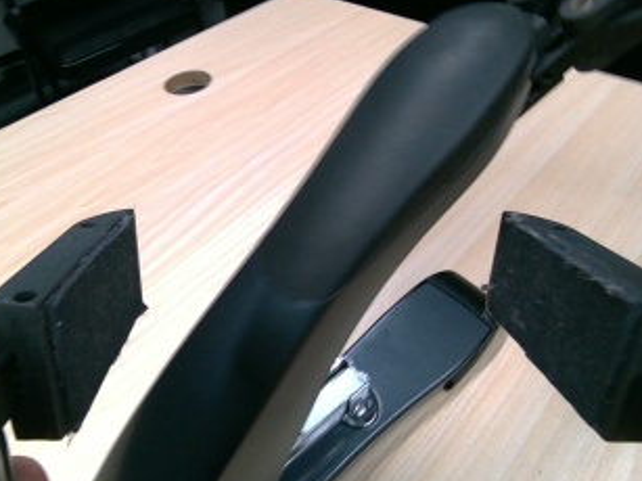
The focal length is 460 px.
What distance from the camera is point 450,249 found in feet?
0.998

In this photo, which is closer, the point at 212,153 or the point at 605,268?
the point at 605,268

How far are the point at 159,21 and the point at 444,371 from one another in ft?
3.775

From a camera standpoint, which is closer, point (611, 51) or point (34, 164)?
point (611, 51)

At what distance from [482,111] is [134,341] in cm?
23.3

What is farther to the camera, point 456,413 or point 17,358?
point 456,413

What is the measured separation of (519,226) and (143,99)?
0.433m

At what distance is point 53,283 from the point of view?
0.068 metres

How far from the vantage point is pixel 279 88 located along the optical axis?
442mm

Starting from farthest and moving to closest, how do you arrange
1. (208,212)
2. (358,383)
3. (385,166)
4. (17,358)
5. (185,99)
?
(185,99)
(208,212)
(358,383)
(385,166)
(17,358)

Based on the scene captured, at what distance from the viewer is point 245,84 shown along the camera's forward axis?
0.450 metres

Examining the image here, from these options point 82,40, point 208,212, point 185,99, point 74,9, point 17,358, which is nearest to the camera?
point 17,358

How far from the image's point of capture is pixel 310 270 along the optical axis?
0.091 m

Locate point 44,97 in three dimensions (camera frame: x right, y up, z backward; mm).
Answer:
(-743, 386, -1156)

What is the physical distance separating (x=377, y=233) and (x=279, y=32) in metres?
0.498

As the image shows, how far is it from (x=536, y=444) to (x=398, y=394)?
0.225ft

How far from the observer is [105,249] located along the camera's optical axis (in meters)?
0.082

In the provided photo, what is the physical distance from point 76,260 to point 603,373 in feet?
0.289

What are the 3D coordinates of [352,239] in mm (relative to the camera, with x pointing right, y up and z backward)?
(6, 0, -93)

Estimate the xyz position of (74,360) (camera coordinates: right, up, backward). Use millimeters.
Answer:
(-41, -20, -71)

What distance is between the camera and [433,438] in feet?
0.744

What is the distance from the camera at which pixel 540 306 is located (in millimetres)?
89

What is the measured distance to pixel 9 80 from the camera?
171.0 centimetres
